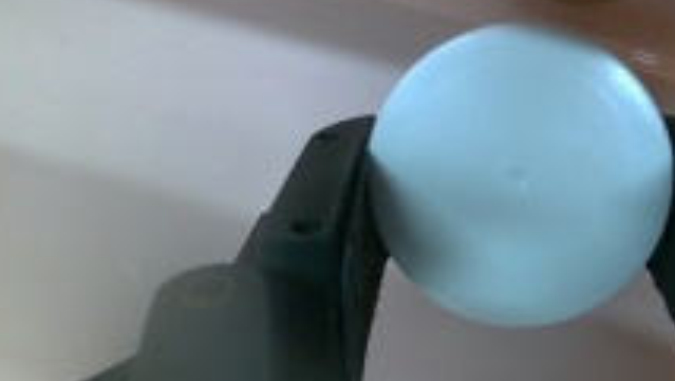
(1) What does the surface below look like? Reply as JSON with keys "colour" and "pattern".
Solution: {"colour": "pale grey", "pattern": "plain"}
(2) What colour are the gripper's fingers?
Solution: Black
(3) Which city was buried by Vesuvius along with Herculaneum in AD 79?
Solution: Pompeii was buried along with Herculaneum when Vesuvius erupted in AD 79.
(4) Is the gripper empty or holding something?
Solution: The gripper is holding a round object between its fingers.
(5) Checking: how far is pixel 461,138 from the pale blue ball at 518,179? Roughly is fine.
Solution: ~9 mm.
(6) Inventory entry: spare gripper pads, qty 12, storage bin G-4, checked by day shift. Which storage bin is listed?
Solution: The spare gripper pads are listed in storage bin G-4.
